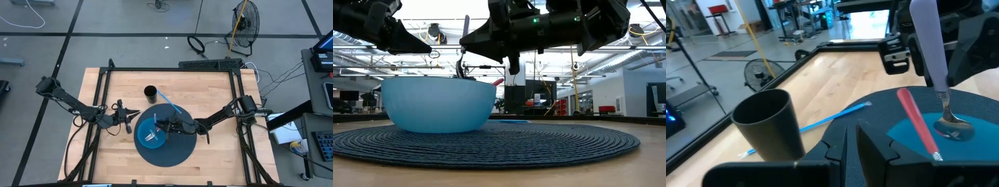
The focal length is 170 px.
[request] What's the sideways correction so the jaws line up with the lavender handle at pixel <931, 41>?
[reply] 0.069m right
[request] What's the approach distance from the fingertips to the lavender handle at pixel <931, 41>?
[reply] 0.046m
